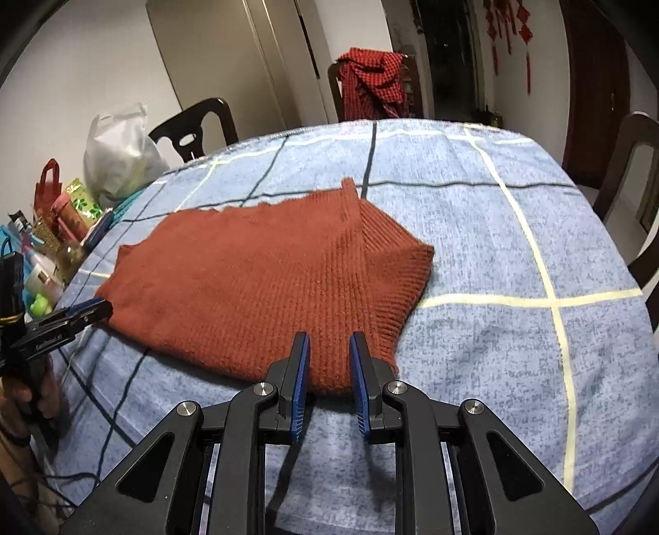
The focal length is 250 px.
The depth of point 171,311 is 185 mm.
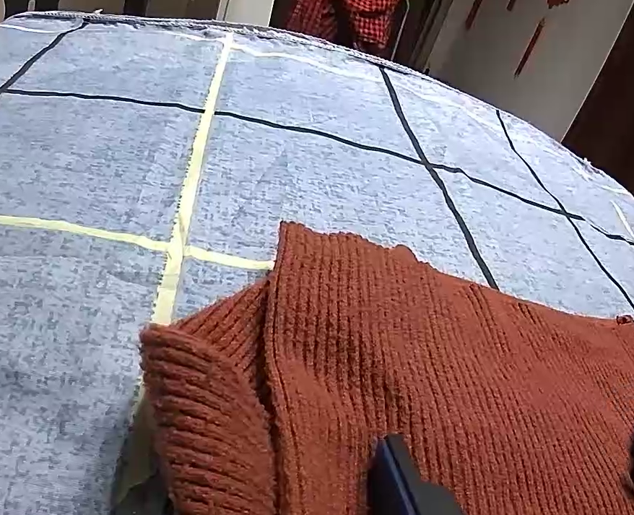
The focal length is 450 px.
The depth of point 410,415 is 129 mm.
